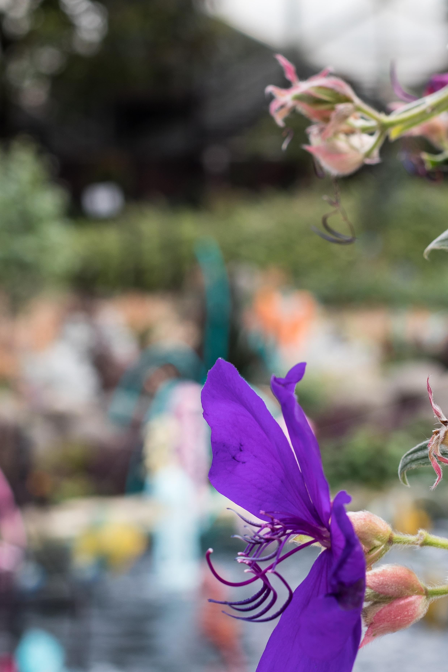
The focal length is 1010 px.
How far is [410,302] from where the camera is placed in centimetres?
942

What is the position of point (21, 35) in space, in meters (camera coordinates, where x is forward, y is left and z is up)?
(15.10, 2.98, 4.41)

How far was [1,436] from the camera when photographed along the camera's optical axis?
17.1 ft

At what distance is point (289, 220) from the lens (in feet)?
37.2

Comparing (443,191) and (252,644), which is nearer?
(252,644)

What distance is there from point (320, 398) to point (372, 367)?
134 cm

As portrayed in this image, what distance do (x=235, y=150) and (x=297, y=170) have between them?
4.91 feet

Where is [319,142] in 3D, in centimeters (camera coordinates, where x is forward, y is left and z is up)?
(41, -4, 8)

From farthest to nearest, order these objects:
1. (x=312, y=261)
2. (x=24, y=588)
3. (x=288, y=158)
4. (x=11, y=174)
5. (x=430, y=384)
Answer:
1. (x=288, y=158)
2. (x=312, y=261)
3. (x=11, y=174)
4. (x=24, y=588)
5. (x=430, y=384)

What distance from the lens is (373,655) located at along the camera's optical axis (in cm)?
380

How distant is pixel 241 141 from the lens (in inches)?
625

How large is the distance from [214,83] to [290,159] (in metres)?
3.53

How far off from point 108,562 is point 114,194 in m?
7.29

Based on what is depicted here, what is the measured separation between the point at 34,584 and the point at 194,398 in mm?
1024

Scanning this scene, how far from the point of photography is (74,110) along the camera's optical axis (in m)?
16.4

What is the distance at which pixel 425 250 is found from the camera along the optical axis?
300mm

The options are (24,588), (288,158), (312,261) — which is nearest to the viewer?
(24,588)

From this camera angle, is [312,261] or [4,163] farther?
[312,261]

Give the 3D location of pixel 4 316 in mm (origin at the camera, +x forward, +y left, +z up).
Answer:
(7915, 1702, 151)

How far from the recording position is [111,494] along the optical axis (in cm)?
536

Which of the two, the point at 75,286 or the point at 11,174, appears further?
the point at 75,286

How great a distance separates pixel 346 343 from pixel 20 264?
2594 mm

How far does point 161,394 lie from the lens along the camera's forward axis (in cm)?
506
